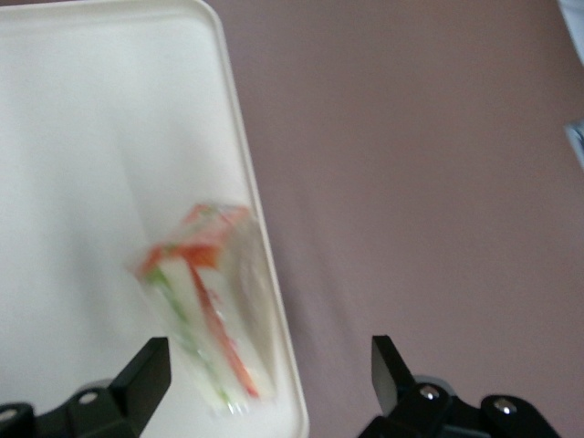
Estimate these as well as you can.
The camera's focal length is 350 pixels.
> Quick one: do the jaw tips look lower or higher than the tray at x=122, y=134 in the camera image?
Lower.
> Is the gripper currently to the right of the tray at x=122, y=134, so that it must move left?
Yes.
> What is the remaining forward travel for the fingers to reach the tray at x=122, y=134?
Around 133 mm.
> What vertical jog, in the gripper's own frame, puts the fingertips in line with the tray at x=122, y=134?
Up by 104 mm.
